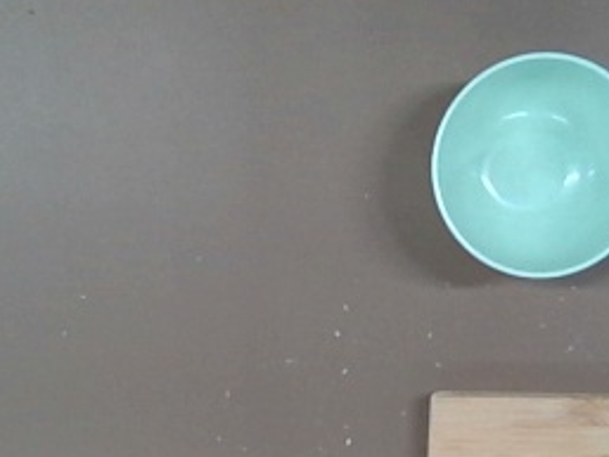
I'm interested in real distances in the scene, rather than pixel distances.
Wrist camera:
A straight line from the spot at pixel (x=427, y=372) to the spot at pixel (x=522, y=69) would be 7 inches long.
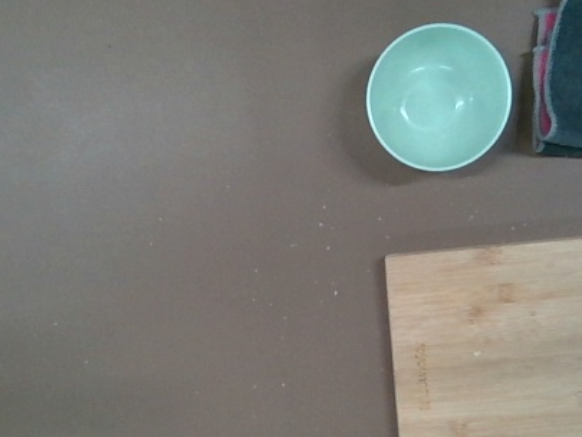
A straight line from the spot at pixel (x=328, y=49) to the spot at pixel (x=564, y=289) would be 12 inches long.
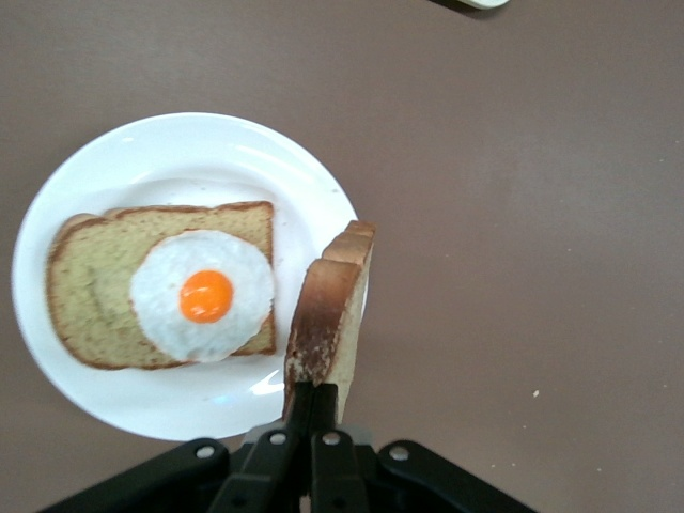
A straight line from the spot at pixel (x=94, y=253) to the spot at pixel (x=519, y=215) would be 14 inches long.
